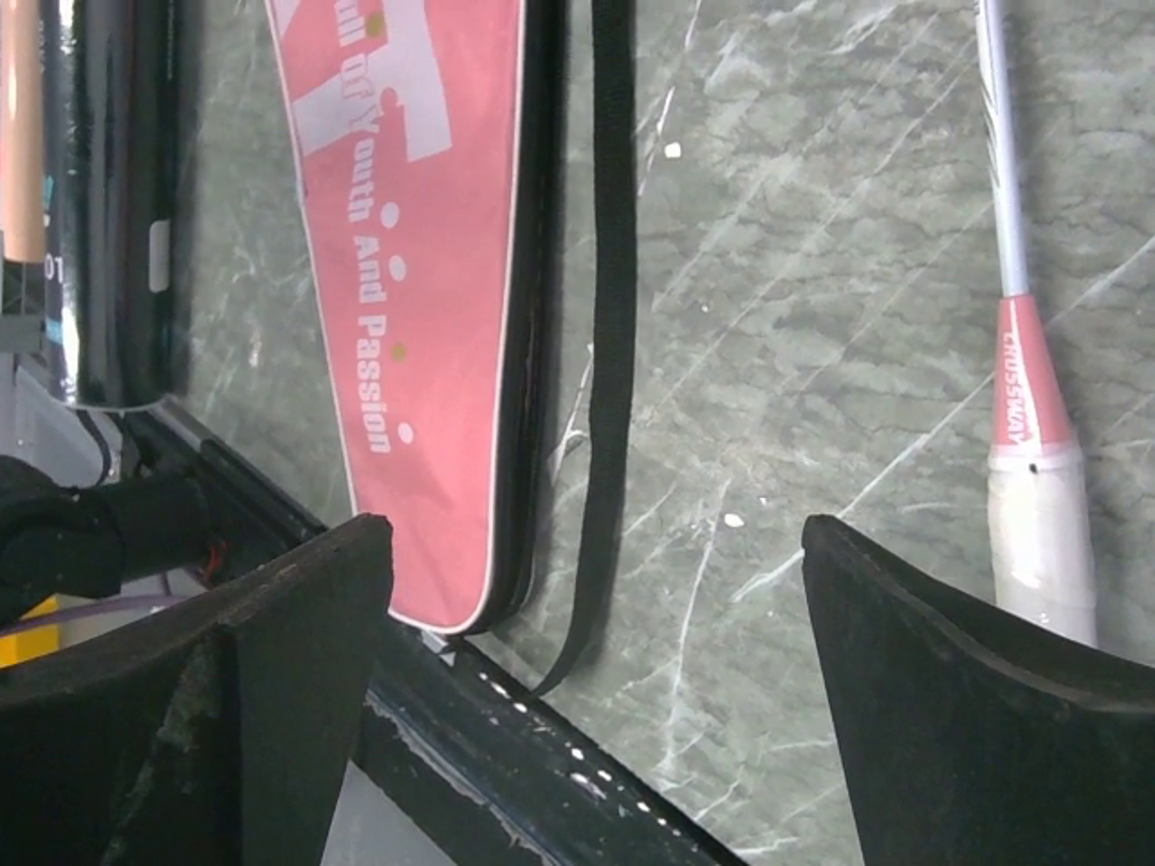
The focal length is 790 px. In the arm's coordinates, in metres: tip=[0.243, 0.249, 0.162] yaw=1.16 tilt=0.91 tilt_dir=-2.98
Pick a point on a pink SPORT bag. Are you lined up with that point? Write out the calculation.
Pink SPORT bag: pixel (425, 82)
Spot straight below the gripper: (858, 432)
Error right in the picture ≈ -0.193 m
Error up in the picture ≈ 0.143 m
Picture right, in the arm's axes = (cos(yaw), sin(yaw)) = (cos(1.16), sin(1.16)) = (0.399, 0.917)
Picture up, in the arm's axes = (-sin(yaw), cos(yaw)) = (-0.917, 0.399)
Move = error right × picture right + error up × picture up = -0.193 × (0.399, 0.917) + 0.143 × (-0.917, 0.399) = (-0.208, -0.120) m
New position = tip + move = (0.243, 0.249) + (-0.208, -0.120) = (0.035, 0.129) m
Length of the move = √((-0.208)² + (-0.120)²) = 0.240 m
Lined up (within 0.02 m)? 0.240 ≥ 0.02, so no
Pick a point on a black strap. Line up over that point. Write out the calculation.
Black strap: pixel (616, 302)
Spot straight below the gripper: (858, 432)
Error right in the picture ≈ -0.101 m
Error up in the picture ≈ 0.046 m
Picture right, in the arm's axes = (cos(yaw), sin(yaw)) = (cos(1.16), sin(1.16)) = (0.399, 0.917)
Picture up, in the arm's axes = (-sin(yaw), cos(yaw)) = (-0.917, 0.399)
Move = error right × picture right + error up × picture up = -0.101 × (0.399, 0.917) + 0.046 × (-0.917, 0.399) = (-0.082, -0.074) m
New position = tip + move = (0.243, 0.249) + (-0.082, -0.074) = (0.161, 0.175) m
Length of the move = √((-0.082)² + (-0.074)²) = 0.110 m
Lined up before moving (within 0.02 m)? 0.110 ≥ 0.02, so no
